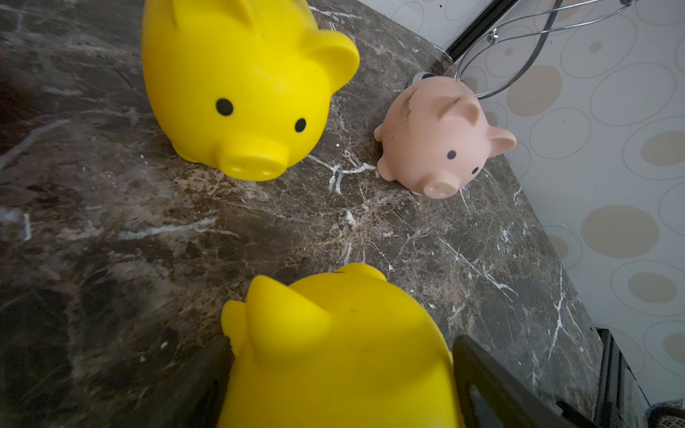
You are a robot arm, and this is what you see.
point (595,387) distance from lens ... 0.385 m
point (460,232) distance from lens ... 0.327 m
point (400,219) distance from lens ... 0.265 m
point (77,226) distance from lens ... 0.121 m
point (128,216) distance from lens ... 0.133 m
point (198,34) distance from lens ... 0.095 m
